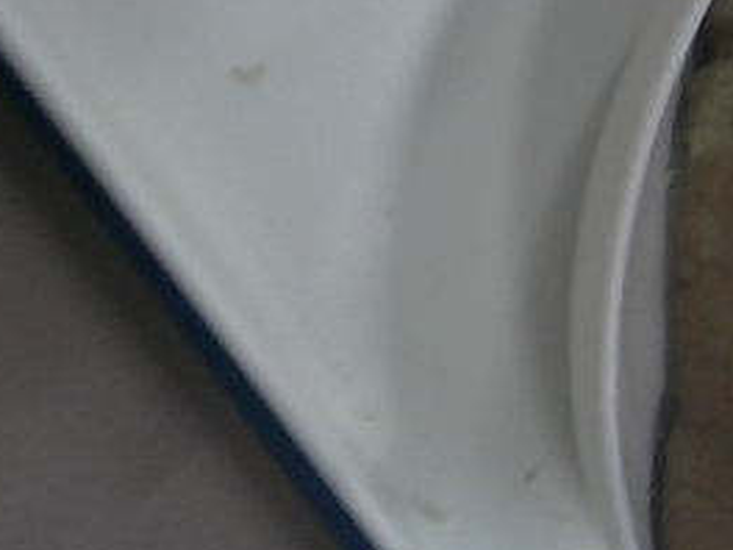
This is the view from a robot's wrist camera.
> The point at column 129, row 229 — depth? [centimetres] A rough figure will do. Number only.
19
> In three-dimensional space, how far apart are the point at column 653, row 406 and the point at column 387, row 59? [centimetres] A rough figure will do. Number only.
9
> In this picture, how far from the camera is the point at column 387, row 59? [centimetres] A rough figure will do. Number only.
20
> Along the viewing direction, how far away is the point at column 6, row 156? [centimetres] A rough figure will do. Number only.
17
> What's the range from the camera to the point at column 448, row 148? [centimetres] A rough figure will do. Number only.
21
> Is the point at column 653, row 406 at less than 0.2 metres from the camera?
No
